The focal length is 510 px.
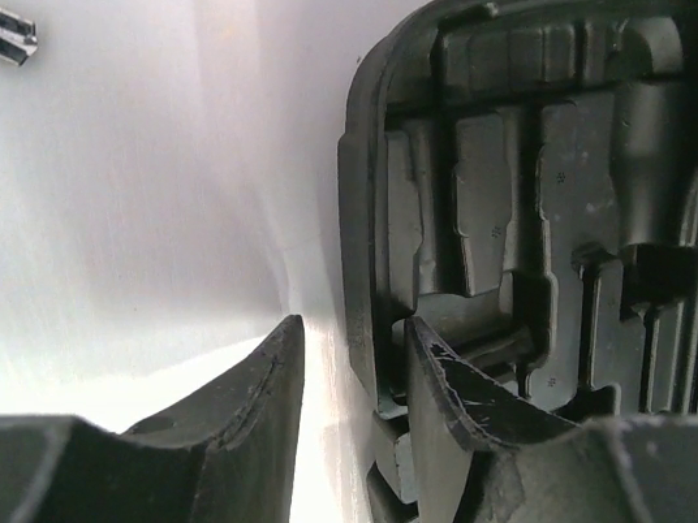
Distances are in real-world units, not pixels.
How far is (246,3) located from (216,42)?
0.041ft

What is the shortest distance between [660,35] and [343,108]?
0.339 ft

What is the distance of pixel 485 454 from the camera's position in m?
0.052

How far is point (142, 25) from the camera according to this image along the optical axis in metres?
0.120

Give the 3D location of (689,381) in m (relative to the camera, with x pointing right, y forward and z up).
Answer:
(0.140, 0.202, -0.049)

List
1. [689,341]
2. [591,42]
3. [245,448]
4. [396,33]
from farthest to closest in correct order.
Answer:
[689,341], [591,42], [396,33], [245,448]

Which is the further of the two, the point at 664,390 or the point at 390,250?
the point at 664,390

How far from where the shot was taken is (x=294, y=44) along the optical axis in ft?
0.441

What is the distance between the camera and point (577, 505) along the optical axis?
0.039 meters

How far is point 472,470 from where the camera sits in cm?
5.9

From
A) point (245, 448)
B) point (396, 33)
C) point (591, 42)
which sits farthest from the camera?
point (591, 42)

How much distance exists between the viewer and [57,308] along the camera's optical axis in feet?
0.423

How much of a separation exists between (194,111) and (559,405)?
0.498ft

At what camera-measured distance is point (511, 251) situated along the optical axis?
15.3cm

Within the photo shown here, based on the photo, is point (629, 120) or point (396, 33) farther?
point (629, 120)

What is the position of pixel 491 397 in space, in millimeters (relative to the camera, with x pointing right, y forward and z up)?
(25, 86, -23)

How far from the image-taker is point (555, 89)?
0.477ft

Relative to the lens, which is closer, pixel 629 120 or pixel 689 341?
pixel 629 120

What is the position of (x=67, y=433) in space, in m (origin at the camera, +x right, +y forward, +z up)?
(-0.019, 0.034, -0.012)

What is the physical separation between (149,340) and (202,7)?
0.287 feet

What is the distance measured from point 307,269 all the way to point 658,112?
126 mm

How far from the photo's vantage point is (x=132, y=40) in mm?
120
